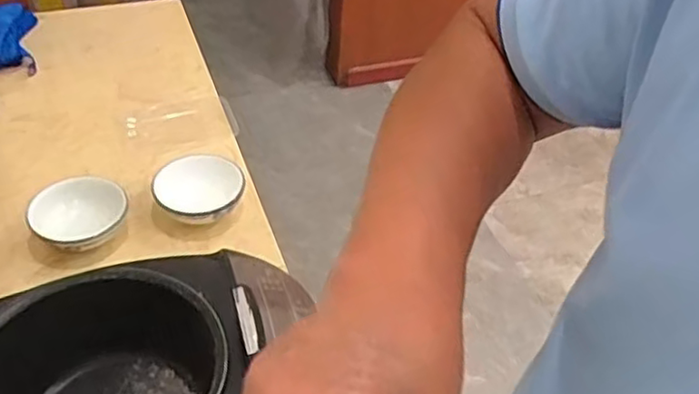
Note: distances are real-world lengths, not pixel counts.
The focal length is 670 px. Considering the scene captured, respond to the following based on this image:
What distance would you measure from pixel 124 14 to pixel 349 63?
4.926ft

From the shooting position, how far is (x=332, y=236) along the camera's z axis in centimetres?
207.3

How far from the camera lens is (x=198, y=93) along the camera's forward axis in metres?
1.107

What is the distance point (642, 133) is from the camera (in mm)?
291

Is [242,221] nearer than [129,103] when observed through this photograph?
Yes

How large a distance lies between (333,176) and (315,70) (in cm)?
69.9

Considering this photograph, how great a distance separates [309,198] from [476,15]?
72.70 inches

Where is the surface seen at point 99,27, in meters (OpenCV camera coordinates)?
(-0.475, -0.322, 1.266)

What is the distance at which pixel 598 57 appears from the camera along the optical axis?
0.344m

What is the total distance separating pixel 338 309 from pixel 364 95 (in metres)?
2.653

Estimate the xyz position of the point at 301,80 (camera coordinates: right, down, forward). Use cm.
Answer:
(-20.4, -49.9, 285.2)

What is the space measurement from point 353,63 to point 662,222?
2536 mm

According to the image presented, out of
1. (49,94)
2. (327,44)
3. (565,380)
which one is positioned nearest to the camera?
(565,380)

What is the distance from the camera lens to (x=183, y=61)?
1.201 m

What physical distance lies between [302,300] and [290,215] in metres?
1.577

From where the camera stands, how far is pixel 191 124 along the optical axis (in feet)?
3.410

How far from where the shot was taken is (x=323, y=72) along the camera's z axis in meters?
2.892

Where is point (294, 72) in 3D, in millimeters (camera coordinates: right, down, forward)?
(-233, -530, 2834)

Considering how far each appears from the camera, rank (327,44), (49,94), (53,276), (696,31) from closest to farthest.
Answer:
(696,31) < (53,276) < (49,94) < (327,44)

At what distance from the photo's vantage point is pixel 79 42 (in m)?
1.243

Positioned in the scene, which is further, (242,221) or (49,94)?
(49,94)

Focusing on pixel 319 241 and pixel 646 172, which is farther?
pixel 319 241

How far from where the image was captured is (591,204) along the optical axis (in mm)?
2164
